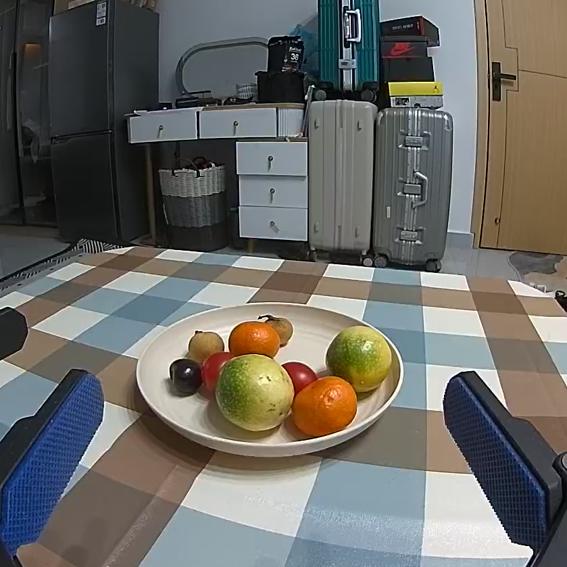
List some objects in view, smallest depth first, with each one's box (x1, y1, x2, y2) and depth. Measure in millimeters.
- green round fruit: [215, 354, 294, 432], 237 mm
- brown round fruit: [292, 376, 358, 437], 237 mm
- beige plate: [137, 303, 402, 457], 270 mm
- green round fruit: [326, 326, 393, 393], 276 mm
- red tomato: [282, 362, 317, 394], 276 mm
- dark purple fruit: [170, 358, 201, 396], 288 mm
- red tomato: [201, 351, 235, 395], 288 mm
- brown round fruit: [228, 321, 280, 358], 320 mm
- brown round fruit: [189, 331, 224, 363], 327 mm
- silver suitcase: [372, 107, 453, 271], 1683 mm
- silver suitcase: [308, 101, 377, 255], 1779 mm
- woven laundry basket: [159, 165, 228, 251], 2047 mm

